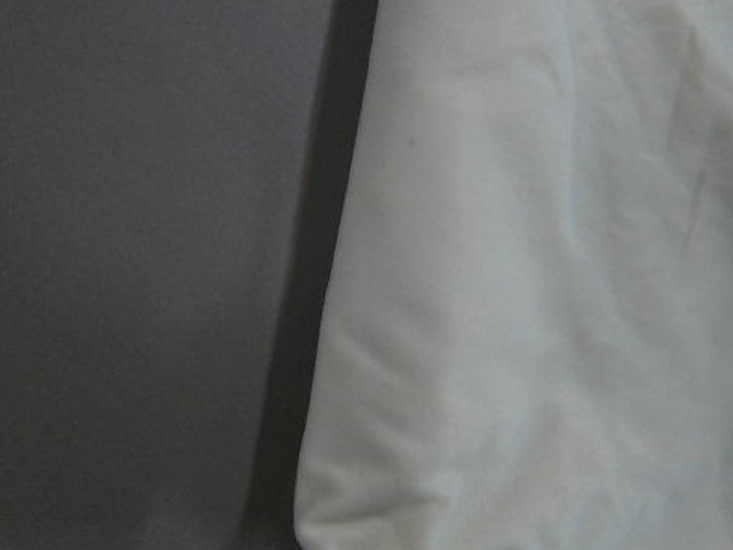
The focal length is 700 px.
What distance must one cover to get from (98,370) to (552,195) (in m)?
0.105

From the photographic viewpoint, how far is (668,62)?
0.615 feet

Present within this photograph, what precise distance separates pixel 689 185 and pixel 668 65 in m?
0.032

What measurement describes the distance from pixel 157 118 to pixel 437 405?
80 millimetres

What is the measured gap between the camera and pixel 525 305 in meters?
0.158

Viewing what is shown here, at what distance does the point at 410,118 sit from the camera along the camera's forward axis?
14.5 centimetres

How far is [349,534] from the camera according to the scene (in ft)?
0.455

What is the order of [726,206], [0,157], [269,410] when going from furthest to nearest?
1. [726,206]
2. [269,410]
3. [0,157]

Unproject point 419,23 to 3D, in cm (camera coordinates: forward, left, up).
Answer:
(14.7, -1.1, 5.2)

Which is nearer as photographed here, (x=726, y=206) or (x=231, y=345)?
(x=231, y=345)

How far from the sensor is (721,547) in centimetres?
19.7

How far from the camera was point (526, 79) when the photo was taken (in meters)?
0.155

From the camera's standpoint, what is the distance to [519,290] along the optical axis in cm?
15.6

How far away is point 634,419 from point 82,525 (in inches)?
5.34

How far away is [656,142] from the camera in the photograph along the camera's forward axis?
7.37 inches

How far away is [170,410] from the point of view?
0.471 feet

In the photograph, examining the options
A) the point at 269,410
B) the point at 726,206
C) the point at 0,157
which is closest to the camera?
the point at 0,157

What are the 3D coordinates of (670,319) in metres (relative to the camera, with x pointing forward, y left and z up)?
(0.189, -0.082, -0.012)

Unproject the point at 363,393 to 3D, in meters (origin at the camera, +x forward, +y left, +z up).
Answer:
(0.139, 0.001, -0.023)

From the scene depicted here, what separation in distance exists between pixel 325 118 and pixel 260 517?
0.088 meters

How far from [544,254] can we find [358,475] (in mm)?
66

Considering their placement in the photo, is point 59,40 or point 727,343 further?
point 727,343
